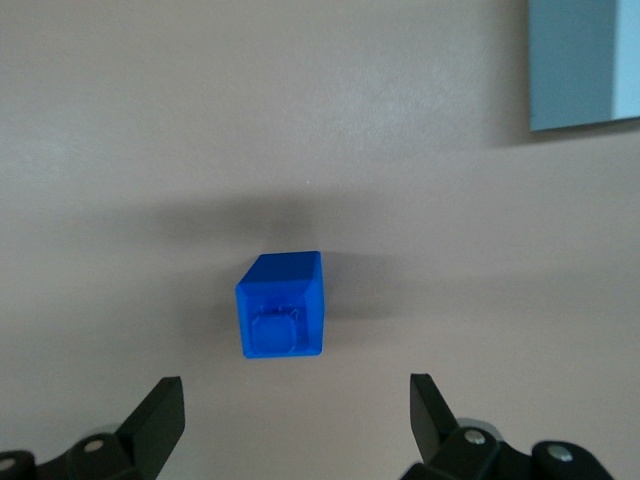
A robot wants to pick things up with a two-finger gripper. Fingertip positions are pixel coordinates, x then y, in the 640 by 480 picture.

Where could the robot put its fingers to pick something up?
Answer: [[230, 306], [339, 302]]

